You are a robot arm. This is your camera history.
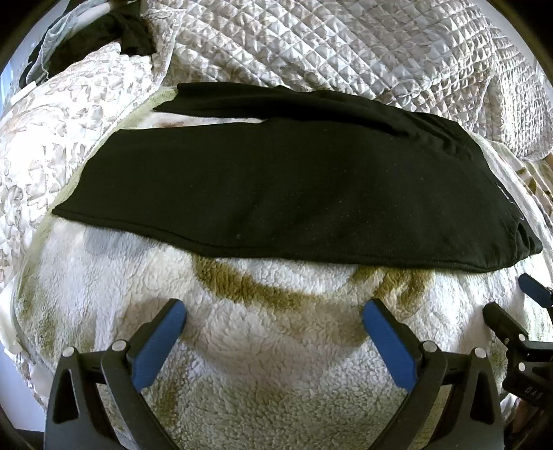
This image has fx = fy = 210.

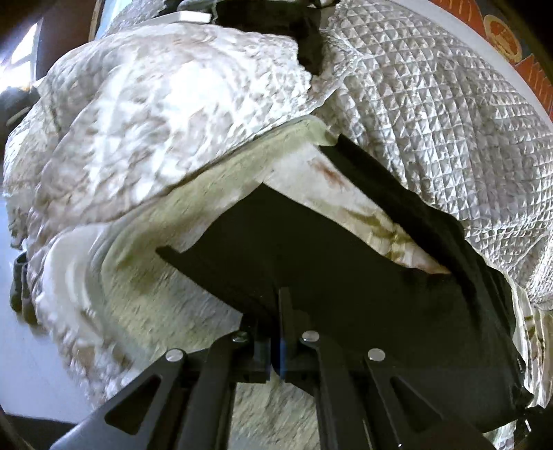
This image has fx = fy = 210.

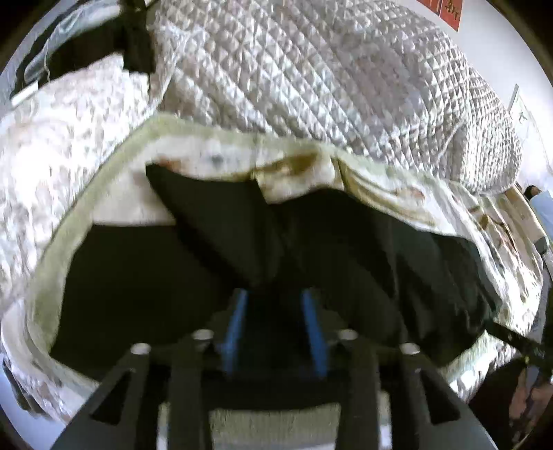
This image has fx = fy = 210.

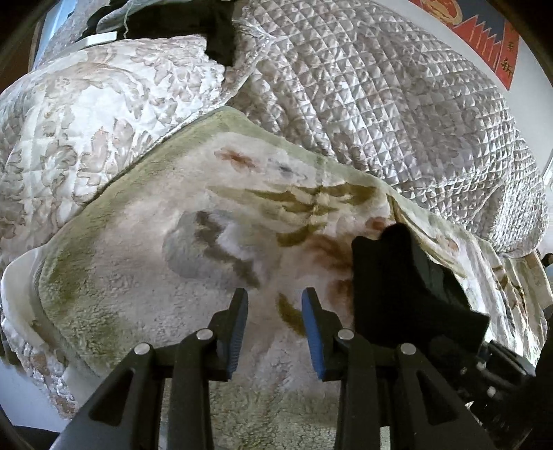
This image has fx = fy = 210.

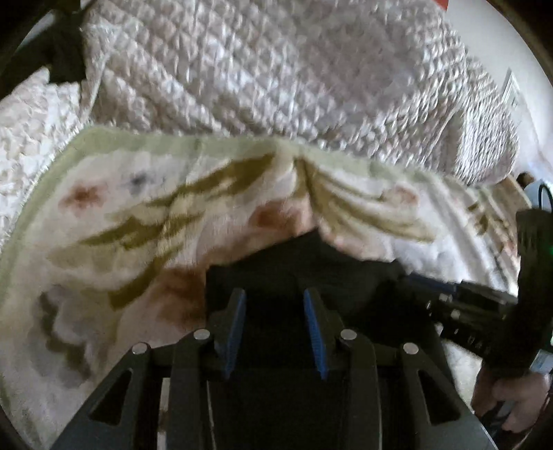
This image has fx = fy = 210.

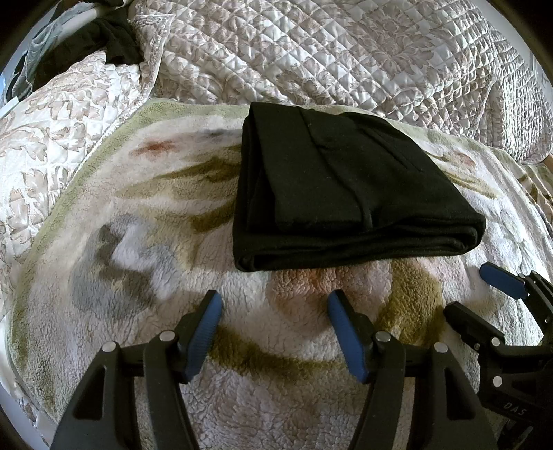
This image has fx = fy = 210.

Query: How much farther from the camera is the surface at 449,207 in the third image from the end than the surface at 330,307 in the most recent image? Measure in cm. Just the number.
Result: 36.5
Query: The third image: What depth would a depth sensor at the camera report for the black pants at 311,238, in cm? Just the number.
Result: 23.1
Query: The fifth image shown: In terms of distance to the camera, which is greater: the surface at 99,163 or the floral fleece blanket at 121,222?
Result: surface at 99,163
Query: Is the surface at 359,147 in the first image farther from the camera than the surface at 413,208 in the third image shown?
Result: no
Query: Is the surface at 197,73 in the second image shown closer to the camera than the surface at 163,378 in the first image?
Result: no
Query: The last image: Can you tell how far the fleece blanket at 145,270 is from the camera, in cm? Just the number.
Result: 11.8
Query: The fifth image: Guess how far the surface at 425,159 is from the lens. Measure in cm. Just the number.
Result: 44.4
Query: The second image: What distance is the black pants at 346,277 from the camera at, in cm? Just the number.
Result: 17.1
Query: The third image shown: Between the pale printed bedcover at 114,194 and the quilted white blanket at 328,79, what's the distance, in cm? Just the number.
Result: 47.0
